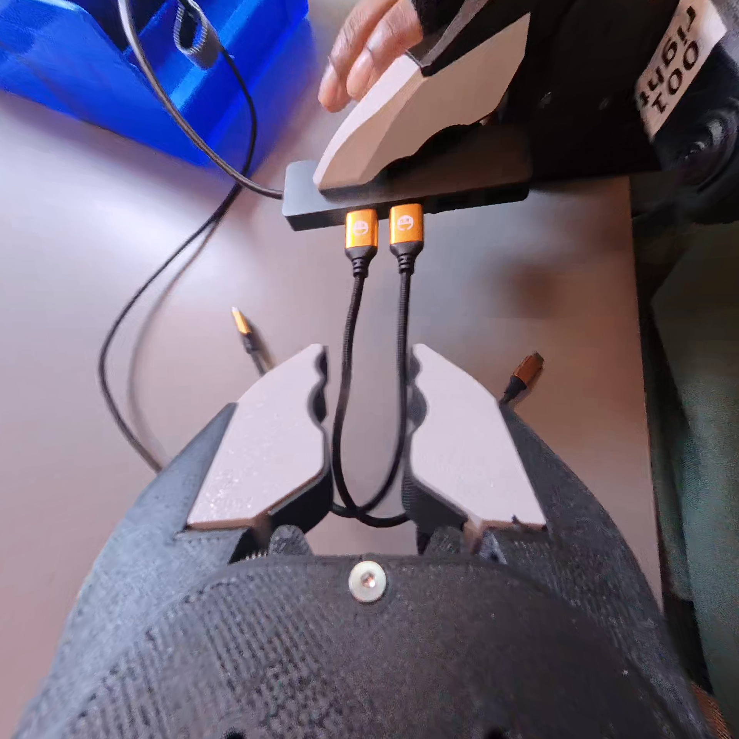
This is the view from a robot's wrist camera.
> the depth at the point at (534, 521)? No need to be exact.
6 centimeters
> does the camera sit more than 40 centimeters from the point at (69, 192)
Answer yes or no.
No
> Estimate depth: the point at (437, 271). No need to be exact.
22 centimeters
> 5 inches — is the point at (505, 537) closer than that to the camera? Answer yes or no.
Yes
